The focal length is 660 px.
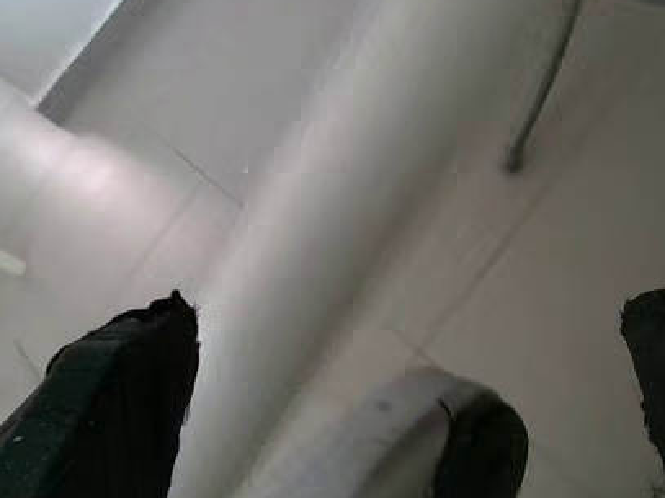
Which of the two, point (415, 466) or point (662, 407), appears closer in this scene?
point (662, 407)

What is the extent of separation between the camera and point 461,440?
35.1cm

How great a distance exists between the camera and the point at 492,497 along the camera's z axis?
36.3cm

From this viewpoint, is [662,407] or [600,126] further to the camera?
[600,126]

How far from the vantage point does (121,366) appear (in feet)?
0.254

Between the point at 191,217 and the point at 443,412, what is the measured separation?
2.748 feet

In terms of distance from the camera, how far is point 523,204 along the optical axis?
2.576 feet

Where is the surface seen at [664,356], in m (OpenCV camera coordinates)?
(0.045, 0.015, 0.088)

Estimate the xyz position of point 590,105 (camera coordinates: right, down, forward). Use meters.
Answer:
(0.312, -0.173, 0.787)

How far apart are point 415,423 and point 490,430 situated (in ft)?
0.182

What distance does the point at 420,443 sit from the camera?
33.2cm

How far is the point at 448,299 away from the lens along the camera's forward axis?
77.8cm

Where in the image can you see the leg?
(337, 185)

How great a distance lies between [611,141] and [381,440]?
583 millimetres

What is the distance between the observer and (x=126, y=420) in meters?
0.076

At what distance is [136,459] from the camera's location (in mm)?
78

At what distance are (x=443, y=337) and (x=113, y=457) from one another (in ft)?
2.329
